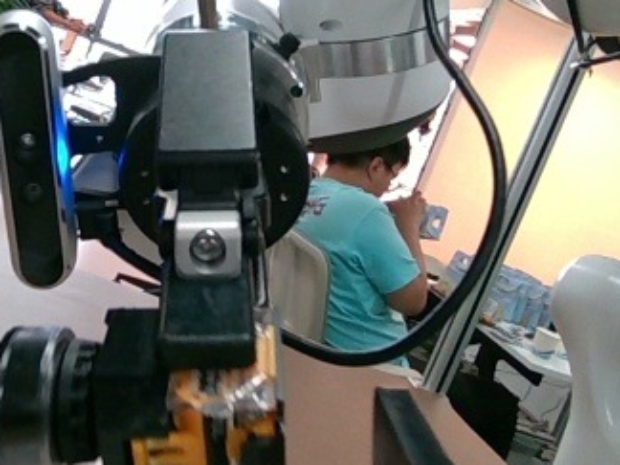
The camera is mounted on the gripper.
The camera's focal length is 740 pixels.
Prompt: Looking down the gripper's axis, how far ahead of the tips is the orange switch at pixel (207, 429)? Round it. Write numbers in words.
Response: Three centimetres

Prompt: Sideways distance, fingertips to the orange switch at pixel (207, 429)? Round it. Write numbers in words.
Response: One centimetre right

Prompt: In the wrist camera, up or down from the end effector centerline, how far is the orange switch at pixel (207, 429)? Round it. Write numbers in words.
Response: Two centimetres down

